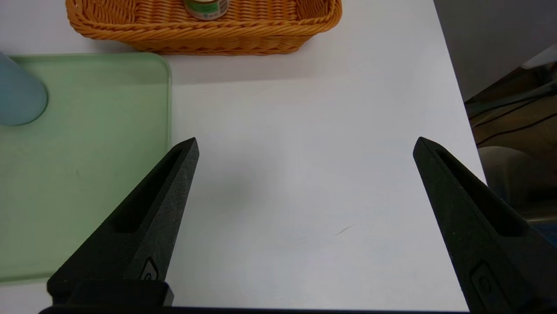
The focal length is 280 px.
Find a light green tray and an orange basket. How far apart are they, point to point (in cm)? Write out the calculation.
Light green tray: at (78, 156), depth ≈ 33.3 cm
Orange basket: at (263, 27), depth ≈ 30.5 cm
Difference across the image ≈ 26.2 cm
Depth difference = 33.3 − 30.5 = 2.8 cm
Straight-line distance = √(difference across the image² + depth difference²) = √(26.2² + 2.8²) = 26.3 cm
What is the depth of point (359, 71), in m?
0.401
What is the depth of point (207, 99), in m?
0.370
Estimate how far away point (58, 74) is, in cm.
36.1
